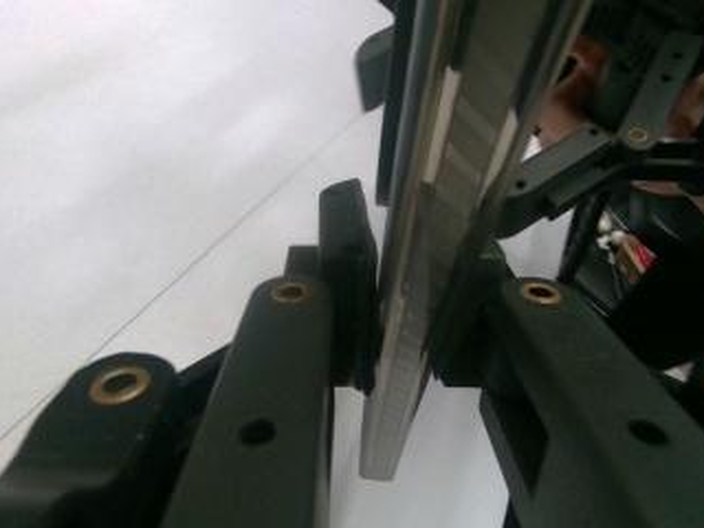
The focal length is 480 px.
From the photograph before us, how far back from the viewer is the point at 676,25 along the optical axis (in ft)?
0.471

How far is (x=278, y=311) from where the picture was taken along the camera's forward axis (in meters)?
0.075

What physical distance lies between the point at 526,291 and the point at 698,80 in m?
0.115

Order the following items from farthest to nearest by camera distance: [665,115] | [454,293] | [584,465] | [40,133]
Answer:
[40,133], [665,115], [454,293], [584,465]

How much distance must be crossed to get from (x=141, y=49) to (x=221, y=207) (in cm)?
11.6

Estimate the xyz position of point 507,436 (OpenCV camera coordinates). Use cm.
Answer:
(2.5, 2.8, 7.6)

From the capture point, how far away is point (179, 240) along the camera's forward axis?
0.229m

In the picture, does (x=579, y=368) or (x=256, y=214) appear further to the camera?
(x=256, y=214)

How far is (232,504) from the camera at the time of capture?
0.149ft

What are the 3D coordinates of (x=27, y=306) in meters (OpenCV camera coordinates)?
(-0.125, 0.017, 0.183)

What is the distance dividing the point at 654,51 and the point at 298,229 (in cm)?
18.2

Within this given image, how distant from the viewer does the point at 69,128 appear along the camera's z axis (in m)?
0.231

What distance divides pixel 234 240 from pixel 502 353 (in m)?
0.188

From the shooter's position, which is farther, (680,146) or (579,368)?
(680,146)

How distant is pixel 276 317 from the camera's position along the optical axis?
0.242ft

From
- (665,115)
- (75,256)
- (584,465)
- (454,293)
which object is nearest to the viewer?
(584,465)

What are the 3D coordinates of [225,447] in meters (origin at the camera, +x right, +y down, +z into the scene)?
(-0.014, 0.020, 0.052)

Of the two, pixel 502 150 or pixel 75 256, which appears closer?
pixel 502 150

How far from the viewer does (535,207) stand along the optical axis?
0.138 metres

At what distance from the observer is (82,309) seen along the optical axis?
0.192 meters

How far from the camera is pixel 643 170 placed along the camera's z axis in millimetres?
135

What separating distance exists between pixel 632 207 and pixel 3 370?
1.261 ft

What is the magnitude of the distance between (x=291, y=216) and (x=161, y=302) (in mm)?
90
